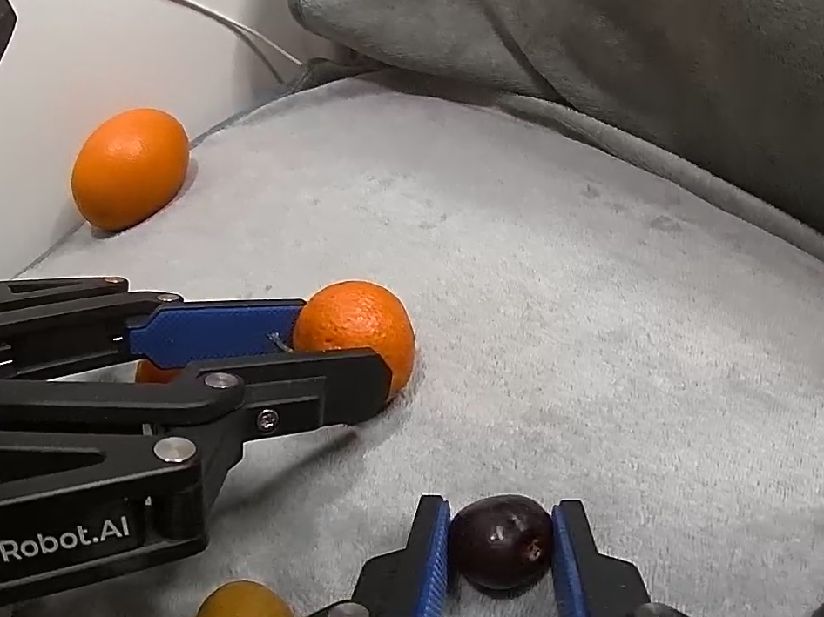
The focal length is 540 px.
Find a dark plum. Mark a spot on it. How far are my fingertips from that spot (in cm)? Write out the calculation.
Where the fingertips would meet: pixel (498, 526), depth: about 12.9 cm
Dark plum: pixel (502, 538), depth: about 11.1 cm
Ahead = object depth - fingertip depth = 11.1 - 12.9 = -1.8 cm
Right of the fingertips: about 0.1 cm
Down from the fingertips: about -0.2 cm
Distance = sqrt(ahead^2 + right^2 + down^2) = sqrt((-1.8)^2 + 0.1^2 + (-0.2)^2) = 1.8 cm
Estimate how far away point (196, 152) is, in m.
0.283
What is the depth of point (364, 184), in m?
0.229
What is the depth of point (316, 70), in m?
0.306
